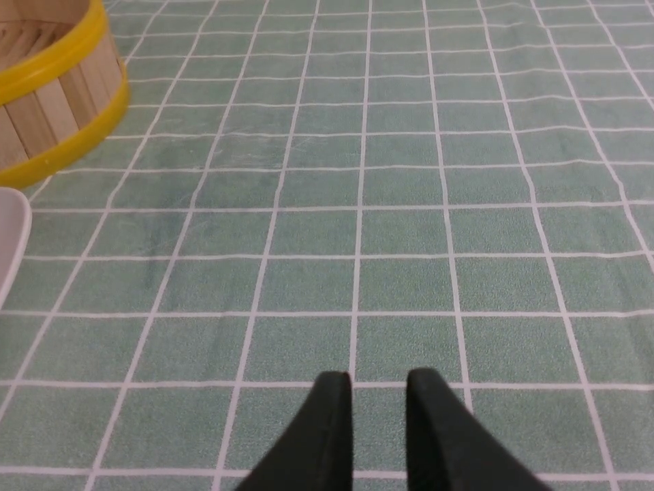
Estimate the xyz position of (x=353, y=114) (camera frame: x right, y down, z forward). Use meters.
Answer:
(0.018, -0.091, 0.428)

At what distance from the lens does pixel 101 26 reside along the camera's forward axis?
41.3 centimetres

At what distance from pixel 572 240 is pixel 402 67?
0.727ft

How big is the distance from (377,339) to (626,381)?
10.4 centimetres

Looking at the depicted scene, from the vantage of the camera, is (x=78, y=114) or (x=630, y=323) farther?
(x=78, y=114)

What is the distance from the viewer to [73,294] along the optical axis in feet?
1.024

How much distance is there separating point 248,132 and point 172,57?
0.471ft

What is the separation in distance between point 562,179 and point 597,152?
0.037 m

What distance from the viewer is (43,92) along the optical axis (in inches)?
14.63

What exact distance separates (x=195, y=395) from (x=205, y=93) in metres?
0.271

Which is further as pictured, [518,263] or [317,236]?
[317,236]

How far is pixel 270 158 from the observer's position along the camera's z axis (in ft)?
1.289

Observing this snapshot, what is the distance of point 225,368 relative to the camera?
0.886 ft

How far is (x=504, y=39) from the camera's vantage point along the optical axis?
502mm

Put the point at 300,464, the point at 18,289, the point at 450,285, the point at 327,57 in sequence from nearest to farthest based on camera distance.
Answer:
the point at 300,464 < the point at 450,285 < the point at 18,289 < the point at 327,57

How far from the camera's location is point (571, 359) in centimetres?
25.9

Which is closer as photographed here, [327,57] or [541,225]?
[541,225]

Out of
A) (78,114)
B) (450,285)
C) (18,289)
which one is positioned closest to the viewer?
(450,285)

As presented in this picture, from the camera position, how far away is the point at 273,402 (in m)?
0.255

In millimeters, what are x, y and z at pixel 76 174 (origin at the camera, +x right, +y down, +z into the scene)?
(-155, -44, 393)

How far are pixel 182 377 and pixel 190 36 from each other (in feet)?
1.218

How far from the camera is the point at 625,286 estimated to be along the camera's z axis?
28.8cm

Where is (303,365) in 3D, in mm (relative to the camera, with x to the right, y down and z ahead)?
(-10, 52, 267)
